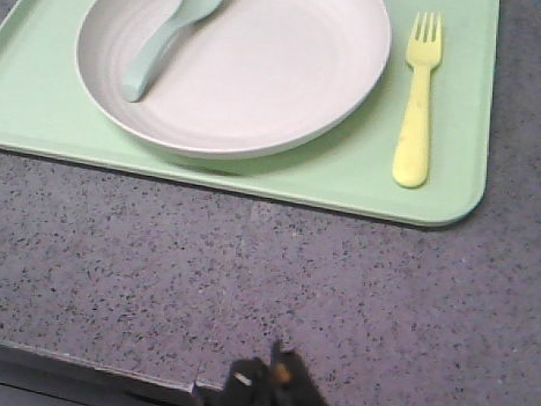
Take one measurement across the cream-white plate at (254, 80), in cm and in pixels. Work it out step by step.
Real size ~ 20.8 cm
Edges: (79, 69), (382, 69)
Size in pixels = 382 - 79 = 303 px
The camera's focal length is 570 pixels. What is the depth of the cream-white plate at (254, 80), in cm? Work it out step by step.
Distance = focal length * real size / size in pixels = 570 * 20.8 / 303 = 39.1 cm
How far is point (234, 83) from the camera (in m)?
0.42
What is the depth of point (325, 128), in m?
0.36
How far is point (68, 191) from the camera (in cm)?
38.2
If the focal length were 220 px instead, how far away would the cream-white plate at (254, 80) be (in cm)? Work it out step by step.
Distance = focal length * real size / size in pixels = 220 * 20.8 / 303 = 15.1 cm
